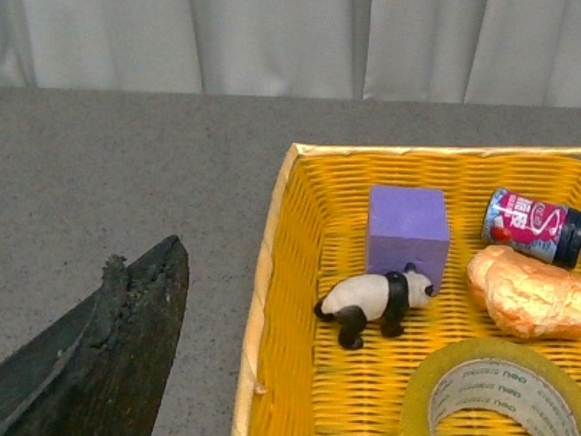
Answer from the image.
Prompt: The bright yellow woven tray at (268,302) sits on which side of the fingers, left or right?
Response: left

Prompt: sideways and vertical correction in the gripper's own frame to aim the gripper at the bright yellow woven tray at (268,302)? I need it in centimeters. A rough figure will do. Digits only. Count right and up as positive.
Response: [-7, -20]

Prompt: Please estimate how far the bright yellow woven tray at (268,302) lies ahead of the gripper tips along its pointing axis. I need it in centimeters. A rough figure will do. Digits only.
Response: 19

